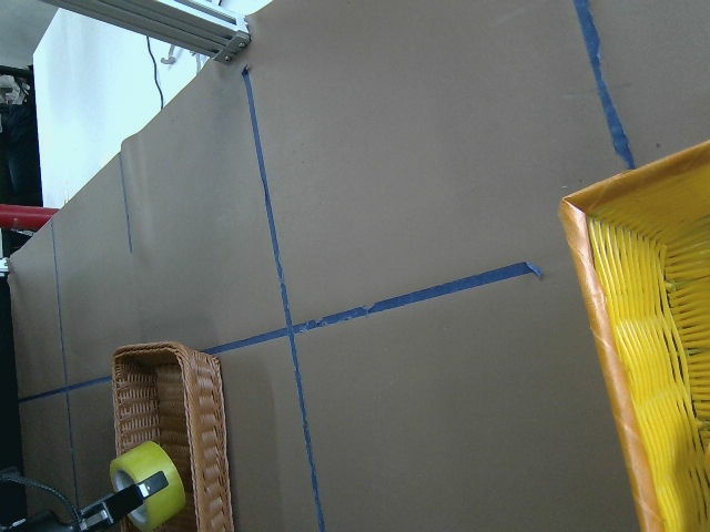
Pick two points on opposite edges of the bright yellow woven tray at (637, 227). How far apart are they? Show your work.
Actual size ≈ 18.6 cm
Opposite edges: (635, 170), (635, 498)
Apparent size = 498 - 170 = 328 px
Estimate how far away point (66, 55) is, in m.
1.445
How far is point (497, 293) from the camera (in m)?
0.429
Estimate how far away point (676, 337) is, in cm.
33.1
